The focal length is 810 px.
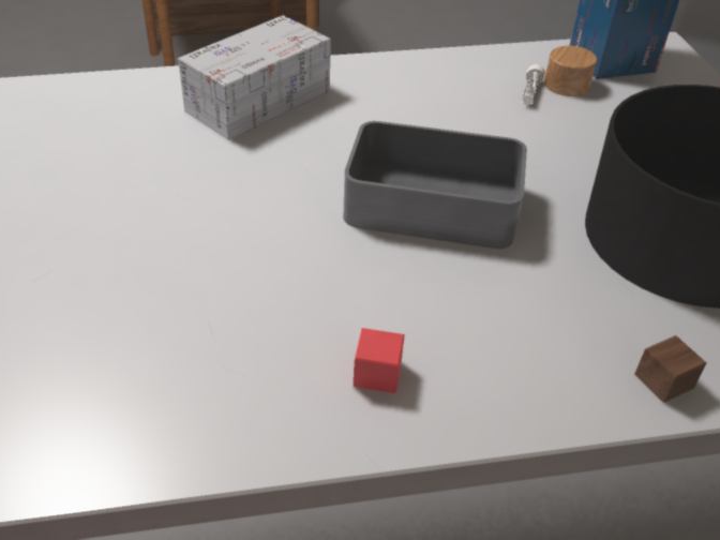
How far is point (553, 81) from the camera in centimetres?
84.9

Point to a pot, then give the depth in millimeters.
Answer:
(707, 164), 727 millimeters

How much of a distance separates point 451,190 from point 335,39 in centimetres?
192.4

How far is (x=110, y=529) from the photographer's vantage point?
1.614ft

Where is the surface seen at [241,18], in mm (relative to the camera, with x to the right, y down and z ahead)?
(-370, -785, 2512)

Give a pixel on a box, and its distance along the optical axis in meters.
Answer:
[255, 76], 0.752 meters

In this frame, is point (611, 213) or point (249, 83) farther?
point (249, 83)

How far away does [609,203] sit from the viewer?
63.7cm

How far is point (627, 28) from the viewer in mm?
845

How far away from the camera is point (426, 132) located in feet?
2.337

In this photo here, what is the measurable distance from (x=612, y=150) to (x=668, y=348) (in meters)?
0.159

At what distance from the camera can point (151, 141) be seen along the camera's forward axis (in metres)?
0.763

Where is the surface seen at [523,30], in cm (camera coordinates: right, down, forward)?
(51.9, -76.3, 260.6)

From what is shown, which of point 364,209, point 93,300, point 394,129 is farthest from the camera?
point 394,129

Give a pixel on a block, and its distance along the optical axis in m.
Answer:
(378, 360), 0.535 m

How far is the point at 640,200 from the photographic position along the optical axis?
0.603m

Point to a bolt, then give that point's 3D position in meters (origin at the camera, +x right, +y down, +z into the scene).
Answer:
[533,83], at (0.177, -0.192, 0.839)

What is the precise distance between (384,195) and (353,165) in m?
0.048

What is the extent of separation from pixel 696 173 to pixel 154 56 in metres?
1.986

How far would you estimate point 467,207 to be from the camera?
0.646 metres
